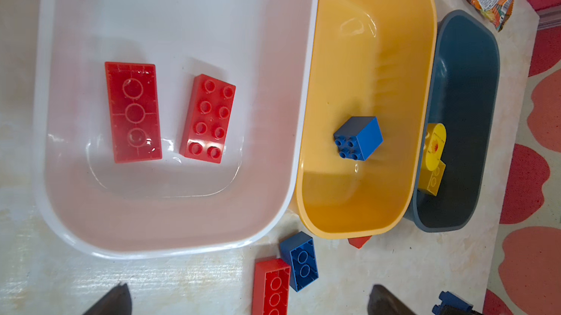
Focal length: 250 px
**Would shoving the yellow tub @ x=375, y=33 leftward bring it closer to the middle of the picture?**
Yes

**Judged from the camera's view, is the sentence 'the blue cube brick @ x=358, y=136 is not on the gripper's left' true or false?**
True

